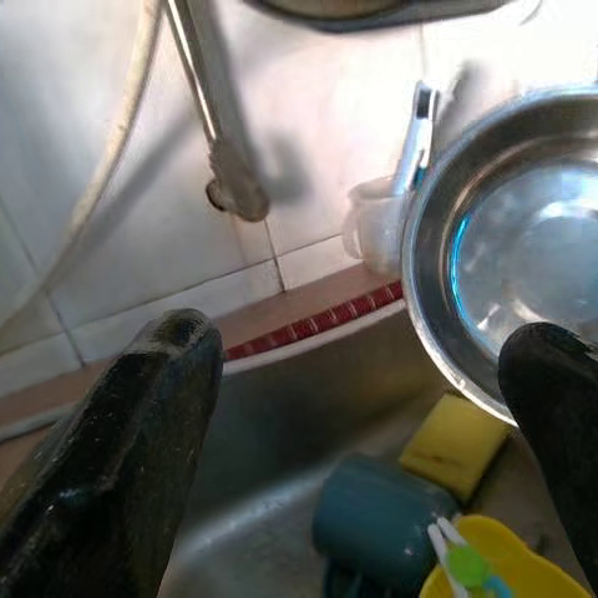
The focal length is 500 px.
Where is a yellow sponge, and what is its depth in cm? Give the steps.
Pixel: (455, 444)
Edges: (421, 425), (488, 466)
Span in the image = sqrt((488 - 421)**2 + (466 - 425)**2) = 79 px
Actual span ~ 6.7 cm
Distance = focal length * actual span / span in the image = 500 * 6.7 / 79 = 42.4 cm
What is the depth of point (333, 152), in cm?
46.1
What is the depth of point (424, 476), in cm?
42.5
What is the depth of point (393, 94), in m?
0.468
